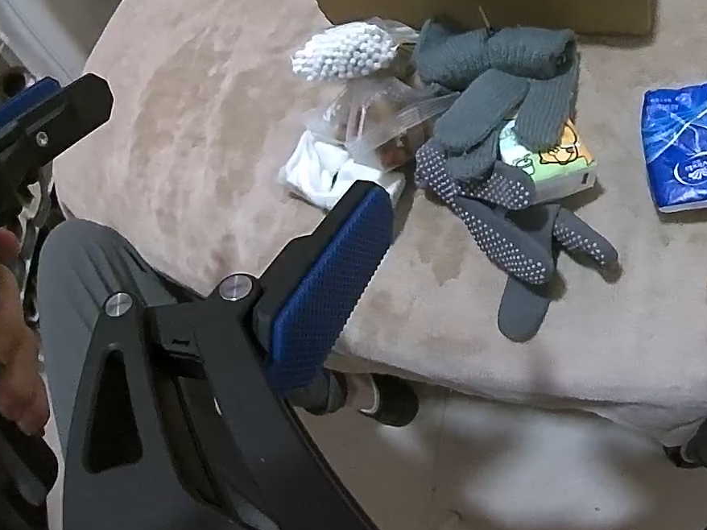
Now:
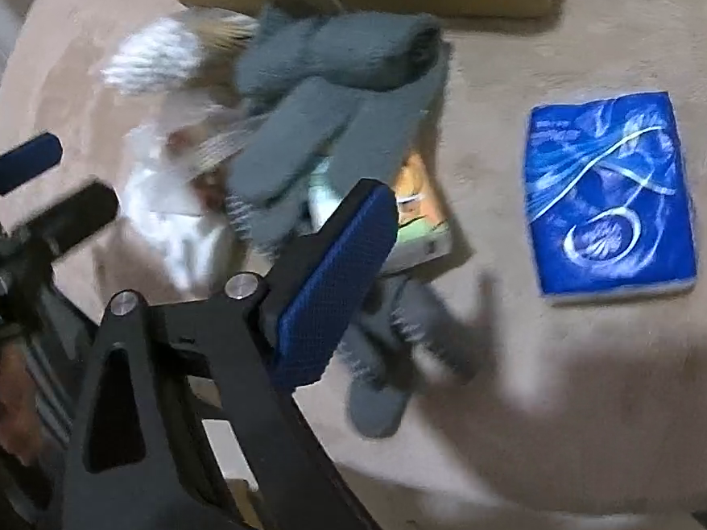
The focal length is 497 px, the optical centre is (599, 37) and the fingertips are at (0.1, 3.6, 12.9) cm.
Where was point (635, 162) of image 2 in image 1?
out of view
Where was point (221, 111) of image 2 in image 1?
[409, 92]
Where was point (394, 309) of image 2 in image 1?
[556, 224]
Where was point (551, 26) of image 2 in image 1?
[648, 41]
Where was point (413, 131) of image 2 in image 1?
[567, 105]
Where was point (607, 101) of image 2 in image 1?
[695, 86]
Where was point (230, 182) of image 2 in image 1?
[430, 140]
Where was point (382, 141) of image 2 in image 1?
[549, 110]
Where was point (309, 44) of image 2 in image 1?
[486, 46]
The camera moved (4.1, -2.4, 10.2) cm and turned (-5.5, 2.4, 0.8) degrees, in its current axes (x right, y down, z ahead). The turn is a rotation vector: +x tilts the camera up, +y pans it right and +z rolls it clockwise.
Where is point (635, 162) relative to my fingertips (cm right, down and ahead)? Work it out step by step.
In image 1: out of view, so can't triangulate
Depth: about 17.3 cm
Right of the camera: about 1.3 cm
Down from the camera: about 4.5 cm
Offset = (right, down, depth) - fingertips = (1.3, 4.5, 17.3) - (0.1, 3.6, 12.9) = (1.2, 0.9, 4.4) cm
Between the fingers? no
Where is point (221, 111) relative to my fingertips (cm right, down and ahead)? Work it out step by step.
In image 1: (409, 92)
Lens distortion: too large to triangulate
Depth: about 16.6 cm
Right of the camera: about -16.3 cm
Down from the camera: about 3.2 cm
Offset = (right, down, depth) - fingertips = (-16.3, 3.2, 16.6) - (0.1, 3.6, 12.9) = (-16.4, -0.4, 3.7) cm
Between the fingers? no
